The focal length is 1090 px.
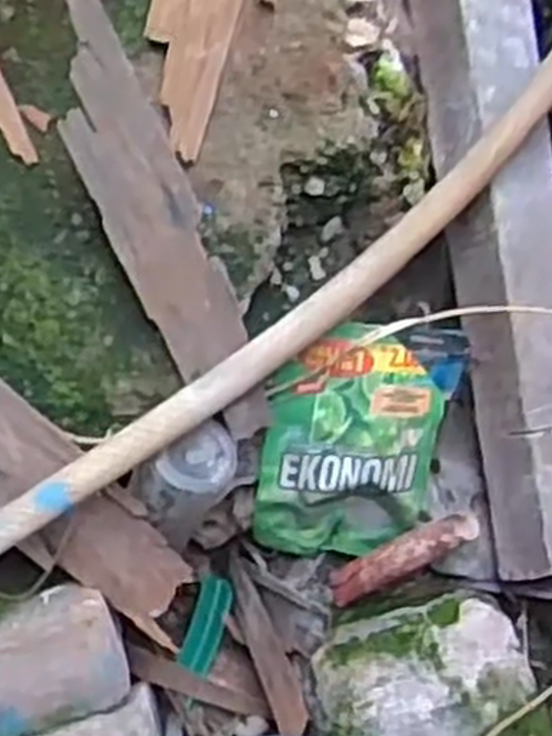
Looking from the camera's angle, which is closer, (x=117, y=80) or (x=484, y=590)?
(x=117, y=80)

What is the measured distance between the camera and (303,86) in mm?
561

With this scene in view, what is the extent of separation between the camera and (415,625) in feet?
1.915

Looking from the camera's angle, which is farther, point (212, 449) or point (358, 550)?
point (358, 550)

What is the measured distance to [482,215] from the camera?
1.978 ft

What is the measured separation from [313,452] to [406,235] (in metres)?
0.128

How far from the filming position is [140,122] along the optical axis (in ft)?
1.744

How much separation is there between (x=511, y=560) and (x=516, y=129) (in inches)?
9.00

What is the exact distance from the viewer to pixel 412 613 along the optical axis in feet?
1.961

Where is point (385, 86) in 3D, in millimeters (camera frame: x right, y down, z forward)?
(58, -150, 612)

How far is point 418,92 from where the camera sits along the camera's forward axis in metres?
0.626

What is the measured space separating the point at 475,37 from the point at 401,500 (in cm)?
25.2

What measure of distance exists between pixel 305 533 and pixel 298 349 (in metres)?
0.133

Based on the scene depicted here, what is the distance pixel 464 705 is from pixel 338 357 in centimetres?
19.7

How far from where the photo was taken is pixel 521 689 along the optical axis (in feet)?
1.884

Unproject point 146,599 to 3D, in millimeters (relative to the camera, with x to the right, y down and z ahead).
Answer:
(-71, 127, 587)

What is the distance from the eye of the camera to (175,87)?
21.79 inches

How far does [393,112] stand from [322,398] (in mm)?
158

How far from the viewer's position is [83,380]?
0.559m

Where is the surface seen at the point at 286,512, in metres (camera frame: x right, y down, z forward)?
(0.006, 0.084, 0.634)

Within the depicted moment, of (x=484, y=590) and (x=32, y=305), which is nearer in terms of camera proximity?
(x=32, y=305)
